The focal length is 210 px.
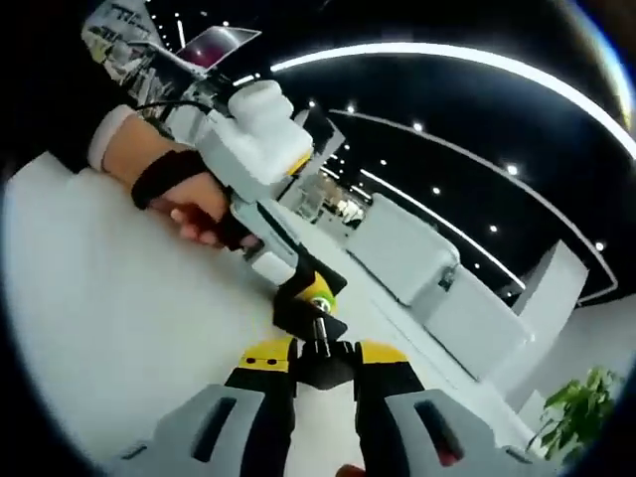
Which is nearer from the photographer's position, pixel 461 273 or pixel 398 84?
pixel 461 273

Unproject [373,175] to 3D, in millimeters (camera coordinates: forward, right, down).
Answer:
(4617, 1070, -1496)

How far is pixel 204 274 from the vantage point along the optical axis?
137 mm

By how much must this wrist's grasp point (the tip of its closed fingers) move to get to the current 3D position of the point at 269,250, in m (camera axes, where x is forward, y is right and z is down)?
(0.013, -0.050, -0.048)

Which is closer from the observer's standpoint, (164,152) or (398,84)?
(164,152)

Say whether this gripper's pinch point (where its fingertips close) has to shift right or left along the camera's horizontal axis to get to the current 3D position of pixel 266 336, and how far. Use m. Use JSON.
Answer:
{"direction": "left", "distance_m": 0.054}

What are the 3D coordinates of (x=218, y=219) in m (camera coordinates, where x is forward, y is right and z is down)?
(0.132, -0.076, -0.015)

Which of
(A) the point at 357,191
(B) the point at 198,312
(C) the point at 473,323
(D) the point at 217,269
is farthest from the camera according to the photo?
(A) the point at 357,191

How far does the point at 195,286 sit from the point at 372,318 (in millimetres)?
299

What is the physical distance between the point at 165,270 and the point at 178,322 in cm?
4.1

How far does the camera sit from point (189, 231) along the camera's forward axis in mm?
133

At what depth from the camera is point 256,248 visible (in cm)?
14.5

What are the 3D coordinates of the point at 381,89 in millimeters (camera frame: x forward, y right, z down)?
(2649, 868, -2408)

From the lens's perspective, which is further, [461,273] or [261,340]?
[461,273]

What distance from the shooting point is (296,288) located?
0.169 metres

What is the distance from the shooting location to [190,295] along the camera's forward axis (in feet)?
0.358

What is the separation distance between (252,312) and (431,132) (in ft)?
11.786

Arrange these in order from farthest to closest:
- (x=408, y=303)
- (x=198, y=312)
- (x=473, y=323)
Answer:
1. (x=408, y=303)
2. (x=473, y=323)
3. (x=198, y=312)

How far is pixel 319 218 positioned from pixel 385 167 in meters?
2.447

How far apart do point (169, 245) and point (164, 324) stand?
7.3 cm

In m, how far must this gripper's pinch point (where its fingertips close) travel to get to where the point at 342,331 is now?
0.024

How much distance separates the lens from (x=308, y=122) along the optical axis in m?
1.645

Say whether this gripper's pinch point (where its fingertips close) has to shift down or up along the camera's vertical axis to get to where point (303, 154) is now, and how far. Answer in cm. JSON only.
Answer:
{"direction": "up", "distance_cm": 11.6}

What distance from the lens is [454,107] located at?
1994mm

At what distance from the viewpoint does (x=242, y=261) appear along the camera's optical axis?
20.0cm

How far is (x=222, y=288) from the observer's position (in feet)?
0.463

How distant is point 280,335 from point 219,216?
0.324ft
